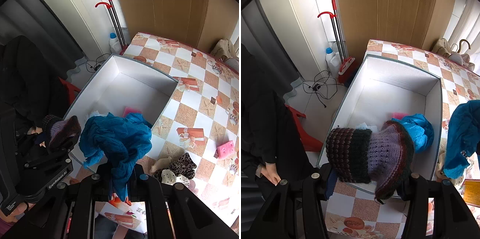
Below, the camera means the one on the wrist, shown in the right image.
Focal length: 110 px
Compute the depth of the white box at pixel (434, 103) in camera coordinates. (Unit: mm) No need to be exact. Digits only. 242
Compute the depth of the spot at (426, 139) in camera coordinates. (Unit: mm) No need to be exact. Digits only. 194
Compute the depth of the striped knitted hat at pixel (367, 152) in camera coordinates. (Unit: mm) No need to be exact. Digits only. 80
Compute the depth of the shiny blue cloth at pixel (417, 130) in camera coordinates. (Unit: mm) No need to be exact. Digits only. 188
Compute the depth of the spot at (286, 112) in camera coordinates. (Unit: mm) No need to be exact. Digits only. 488
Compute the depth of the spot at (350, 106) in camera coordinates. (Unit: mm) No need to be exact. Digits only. 273
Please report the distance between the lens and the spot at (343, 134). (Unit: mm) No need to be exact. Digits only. 89
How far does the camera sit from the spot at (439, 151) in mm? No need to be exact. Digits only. 253
